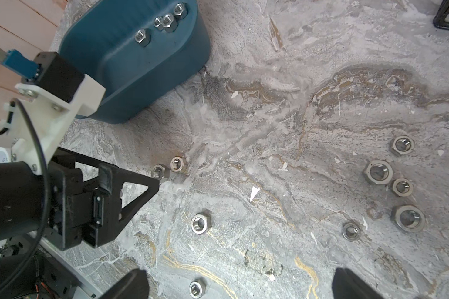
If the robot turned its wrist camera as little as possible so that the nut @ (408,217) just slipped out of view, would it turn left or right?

left

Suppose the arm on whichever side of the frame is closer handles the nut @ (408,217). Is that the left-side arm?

no

